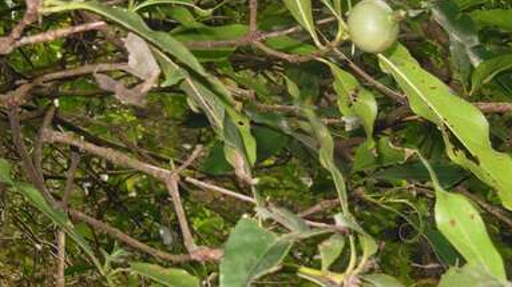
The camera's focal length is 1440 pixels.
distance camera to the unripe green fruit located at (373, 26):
69 centimetres.
